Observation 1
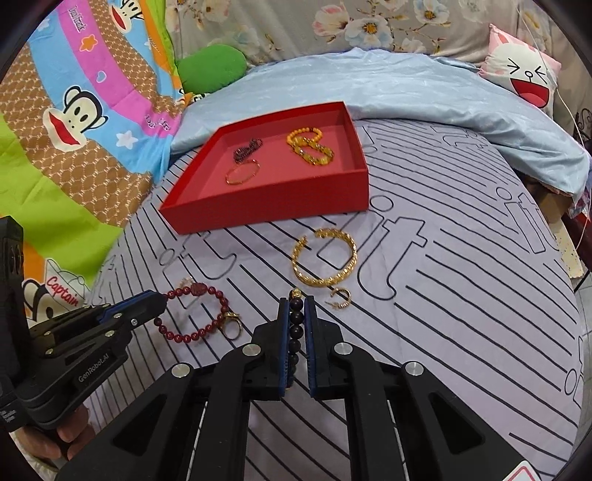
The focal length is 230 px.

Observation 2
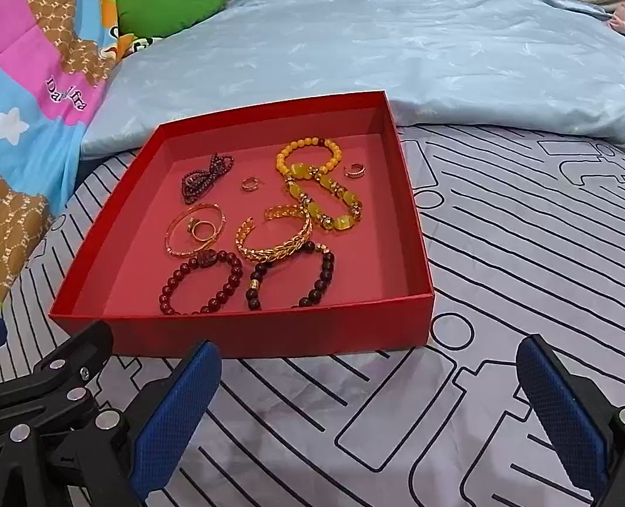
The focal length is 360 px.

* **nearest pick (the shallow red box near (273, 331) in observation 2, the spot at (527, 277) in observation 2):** the shallow red box near (273, 331) in observation 2
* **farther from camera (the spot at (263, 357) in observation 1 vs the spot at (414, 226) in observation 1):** the spot at (414, 226) in observation 1
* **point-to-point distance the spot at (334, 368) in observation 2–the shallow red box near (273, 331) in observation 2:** 44 mm
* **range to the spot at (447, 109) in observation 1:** 301 mm
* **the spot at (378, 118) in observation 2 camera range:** 337 mm
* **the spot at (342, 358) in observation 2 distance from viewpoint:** 202 mm
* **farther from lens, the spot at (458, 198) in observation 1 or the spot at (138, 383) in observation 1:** the spot at (458, 198) in observation 1
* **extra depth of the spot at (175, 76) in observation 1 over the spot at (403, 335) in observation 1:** 524 mm
